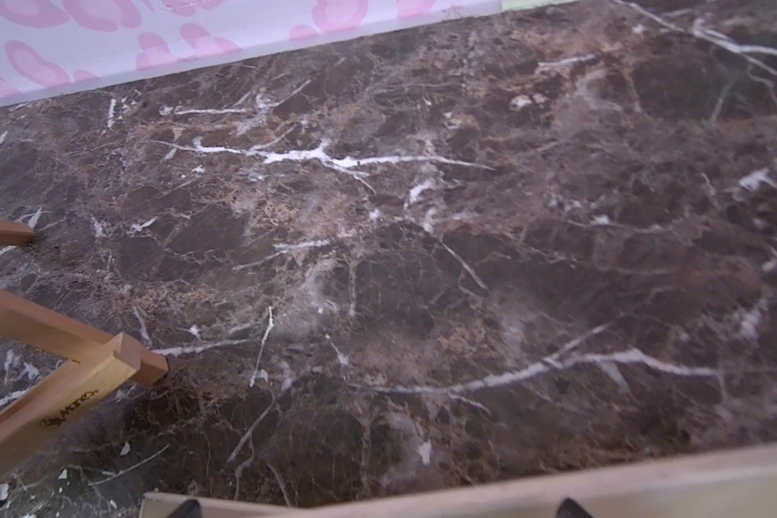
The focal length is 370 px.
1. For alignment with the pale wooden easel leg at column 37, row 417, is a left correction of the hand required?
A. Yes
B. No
A
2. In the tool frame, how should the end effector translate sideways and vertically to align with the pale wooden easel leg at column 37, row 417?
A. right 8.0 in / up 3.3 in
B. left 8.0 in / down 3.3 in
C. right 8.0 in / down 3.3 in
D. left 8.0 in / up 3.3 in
B
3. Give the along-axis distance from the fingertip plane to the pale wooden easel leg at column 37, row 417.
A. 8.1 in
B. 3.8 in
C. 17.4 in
B
